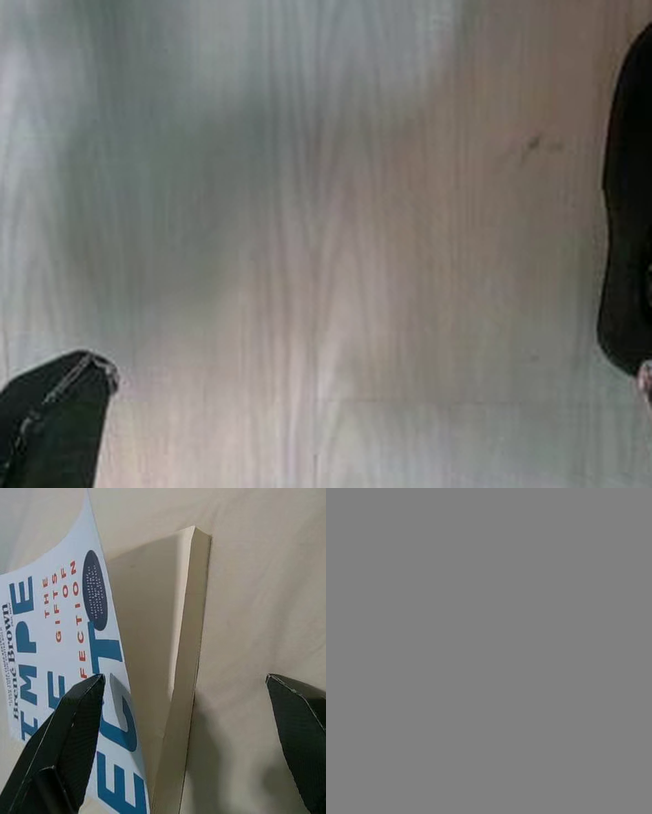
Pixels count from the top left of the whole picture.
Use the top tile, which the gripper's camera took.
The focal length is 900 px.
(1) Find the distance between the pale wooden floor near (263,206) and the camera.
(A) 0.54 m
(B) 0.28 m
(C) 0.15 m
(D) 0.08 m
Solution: A
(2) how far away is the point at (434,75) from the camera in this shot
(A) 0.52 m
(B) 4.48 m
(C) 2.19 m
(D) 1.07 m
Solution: A
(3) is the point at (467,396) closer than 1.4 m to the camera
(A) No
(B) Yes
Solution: B
